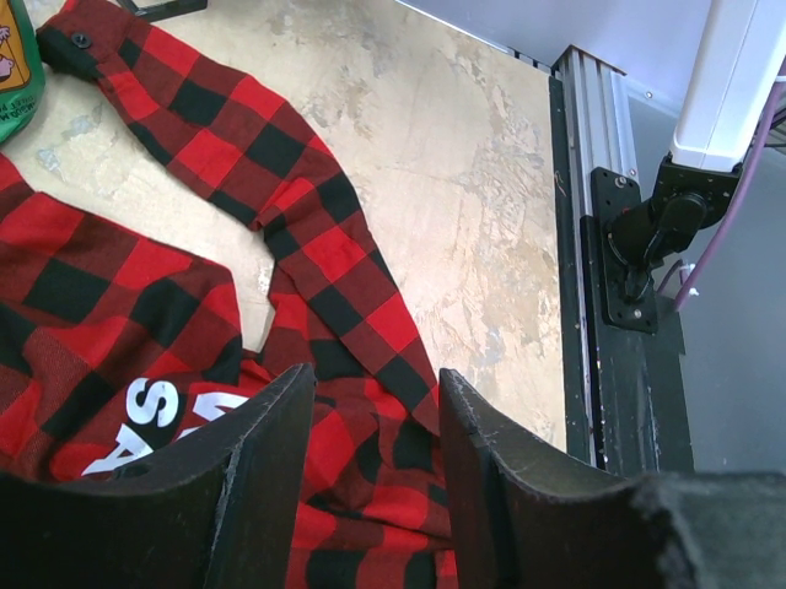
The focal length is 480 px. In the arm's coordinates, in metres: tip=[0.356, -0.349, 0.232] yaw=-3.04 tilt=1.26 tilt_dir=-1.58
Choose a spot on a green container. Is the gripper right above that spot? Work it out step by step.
Green container: pixel (22, 104)
Spot straight below the gripper: (280, 444)
Offset right in the image: about -0.195 m
Offset up in the image: about 0.206 m
Image right, in the arm's axes = (cos(yaw), sin(yaw)) = (cos(-3.04), sin(-3.04)) = (-0.995, -0.101)
Image up, in the arm's axes = (-sin(yaw), cos(yaw)) = (0.101, -0.995)
Move = offset right * image right + offset up * image up = -0.195 * (-0.995, -0.101) + 0.206 * (0.101, -0.995) = (0.215, -0.185) m
Goal = tip + move = (0.356, -0.349) + (0.215, -0.185) = (0.571, -0.534) m
Distance to move = sqrt(0.215^2 + (-0.185)^2) = 0.284 m
Lined up (within 0.02 m)? 0.284 >= 0.02, so no
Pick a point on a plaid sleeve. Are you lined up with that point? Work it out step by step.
Plaid sleeve: pixel (225, 134)
Spot straight below the gripper: (280, 444)
Offset right in the image: about -0.070 m
Offset up in the image: about 0.240 m
Image right, in the arm's axes = (cos(yaw), sin(yaw)) = (cos(-3.04), sin(-3.04)) = (-0.995, -0.101)
Image up, in the arm's axes = (-sin(yaw), cos(yaw)) = (0.101, -0.995)
Move = offset right * image right + offset up * image up = -0.070 * (-0.995, -0.101) + 0.240 * (0.101, -0.995) = (0.094, -0.232) m
Goal = tip + move = (0.356, -0.349) + (0.094, -0.232) = (0.450, -0.581) m
Distance to move = sqrt(0.094^2 + (-0.232)^2) = 0.250 m
Lined up (within 0.02 m)? 0.250 >= 0.02, so no
